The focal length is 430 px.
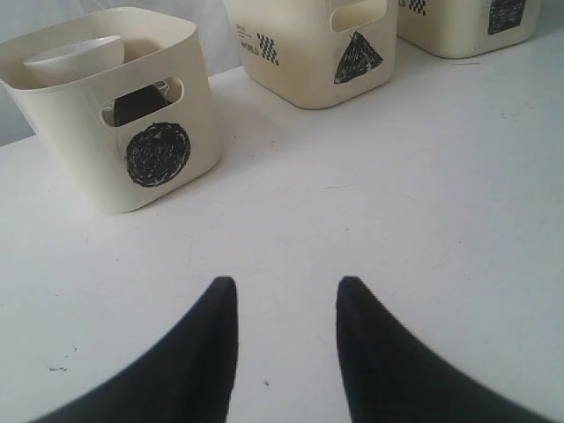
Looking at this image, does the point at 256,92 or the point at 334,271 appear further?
the point at 256,92

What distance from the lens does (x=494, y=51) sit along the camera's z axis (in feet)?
1.957

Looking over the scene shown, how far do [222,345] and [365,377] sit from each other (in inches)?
1.46

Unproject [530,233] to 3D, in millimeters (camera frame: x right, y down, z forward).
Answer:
(187, 31, 328)

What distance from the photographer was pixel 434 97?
0.527 m

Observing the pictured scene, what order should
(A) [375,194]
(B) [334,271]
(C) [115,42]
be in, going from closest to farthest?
(B) [334,271], (A) [375,194], (C) [115,42]

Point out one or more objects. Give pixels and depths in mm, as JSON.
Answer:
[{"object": "white bowl", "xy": [71, 59], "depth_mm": 477}, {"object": "circle bin", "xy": [115, 115], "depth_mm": 389}, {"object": "triangle bin", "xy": [309, 48], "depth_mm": 486}]

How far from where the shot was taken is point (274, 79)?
0.587 metres

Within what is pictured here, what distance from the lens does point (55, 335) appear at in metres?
0.326

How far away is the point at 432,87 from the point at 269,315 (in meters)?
0.381

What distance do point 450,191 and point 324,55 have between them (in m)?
0.211

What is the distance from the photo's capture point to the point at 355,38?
48.9cm

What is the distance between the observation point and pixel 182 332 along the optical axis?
0.089 metres

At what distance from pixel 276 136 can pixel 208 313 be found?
0.428 metres

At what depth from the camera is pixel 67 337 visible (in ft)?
1.055

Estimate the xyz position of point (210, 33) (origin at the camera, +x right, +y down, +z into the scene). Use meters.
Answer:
(-0.114, -0.259, 0.709)

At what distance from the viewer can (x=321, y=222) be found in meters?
0.378
